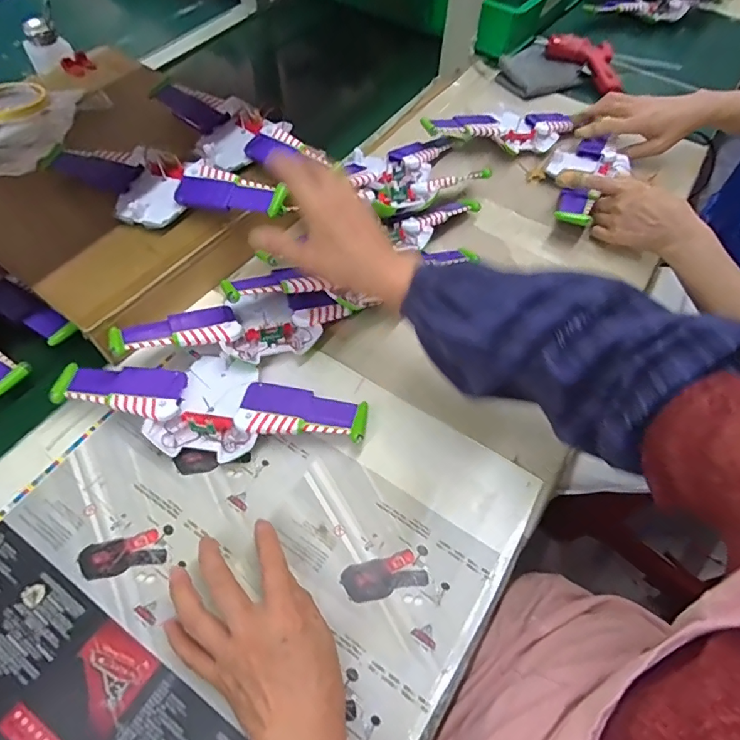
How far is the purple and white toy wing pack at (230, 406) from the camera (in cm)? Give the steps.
Opposite edges: (52, 397), (368, 414)
Actual size ≈ 30.8 cm
Size in the image = √((368 - 52)² + (414 - 397)²) = 316 px
Focal length ≈ 480 px
Depth = focal length · actual size / size in the image = 480 · 30.8 / 316 = 46.8 cm
